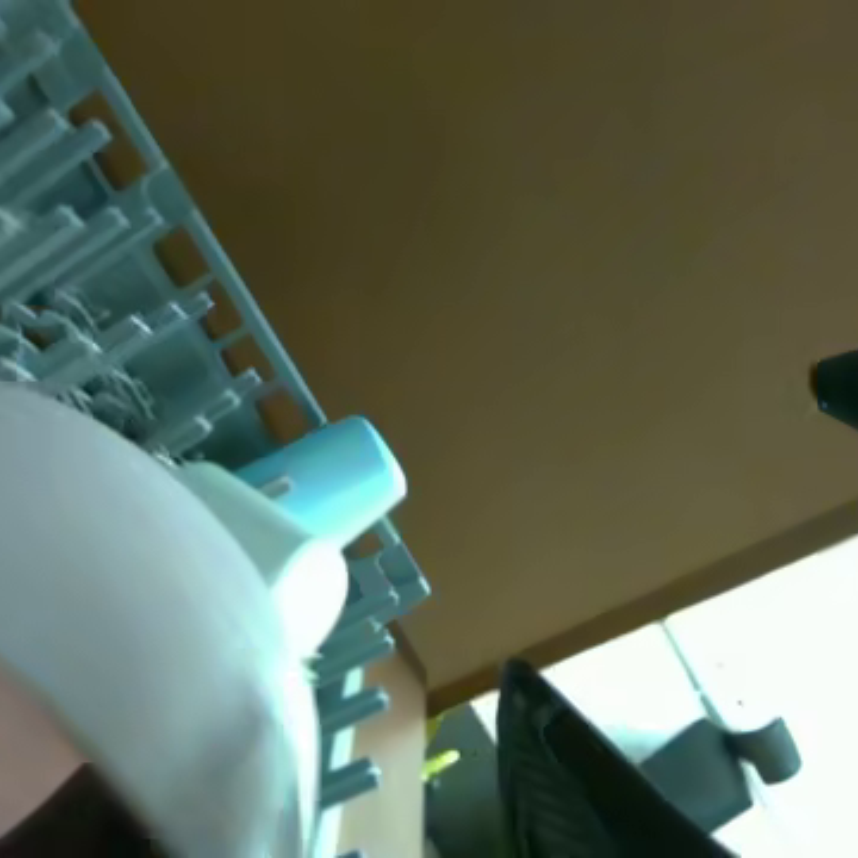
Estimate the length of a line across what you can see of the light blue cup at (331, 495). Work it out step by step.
Physical size ≈ 6.5 cm
Edges: (303, 439), (354, 538)
Size in the image = √((354 - 303)² + (538 - 439)²) = 111 px
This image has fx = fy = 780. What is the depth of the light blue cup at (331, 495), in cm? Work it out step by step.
Depth = focal length · physical size / size in the image = 780 · 6.5 / 111 = 45.7 cm
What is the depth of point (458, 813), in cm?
252.5
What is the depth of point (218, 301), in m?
0.509
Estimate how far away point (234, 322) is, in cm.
51.3
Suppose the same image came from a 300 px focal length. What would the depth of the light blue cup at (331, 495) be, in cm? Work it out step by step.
Depth = focal length · physical size / size in the image = 300 · 6.5 / 111 = 17.6 cm
